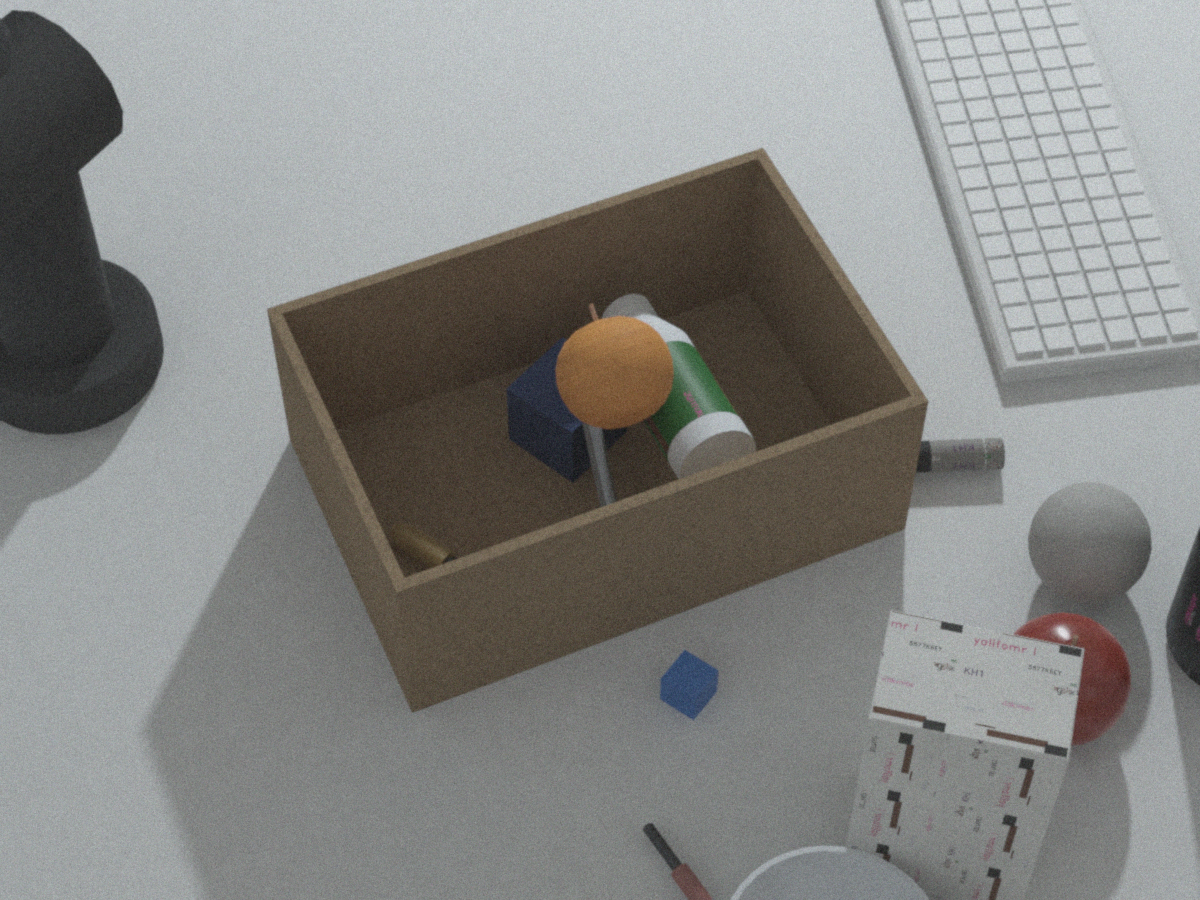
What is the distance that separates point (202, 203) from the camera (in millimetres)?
1504

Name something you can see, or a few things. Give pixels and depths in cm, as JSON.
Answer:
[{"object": "plug", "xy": [677, 867], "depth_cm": 122.1}, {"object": "box", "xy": [964, 755], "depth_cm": 110.3}]

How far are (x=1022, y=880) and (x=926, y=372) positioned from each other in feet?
1.16

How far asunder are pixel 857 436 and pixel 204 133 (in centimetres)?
52.1

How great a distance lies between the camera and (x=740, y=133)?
5.052 ft

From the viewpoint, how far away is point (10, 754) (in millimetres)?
1271

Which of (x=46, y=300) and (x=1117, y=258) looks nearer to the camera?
(x=46, y=300)

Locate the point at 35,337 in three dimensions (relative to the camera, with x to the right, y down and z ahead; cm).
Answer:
(-32.1, -6.4, 135.8)

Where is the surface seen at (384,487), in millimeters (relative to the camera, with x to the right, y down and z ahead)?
(-124, 22, 1371)

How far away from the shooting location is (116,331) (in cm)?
139.8

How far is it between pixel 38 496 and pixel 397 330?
0.23 metres

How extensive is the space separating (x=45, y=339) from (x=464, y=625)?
31.3 centimetres

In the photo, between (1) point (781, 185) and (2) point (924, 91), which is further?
(2) point (924, 91)

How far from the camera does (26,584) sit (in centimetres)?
133.5

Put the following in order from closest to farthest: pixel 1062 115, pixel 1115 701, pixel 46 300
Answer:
1. pixel 1115 701
2. pixel 46 300
3. pixel 1062 115

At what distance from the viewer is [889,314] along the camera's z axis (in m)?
1.45

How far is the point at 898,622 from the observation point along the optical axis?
112.8cm

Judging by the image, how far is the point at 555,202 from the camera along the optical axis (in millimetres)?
1505
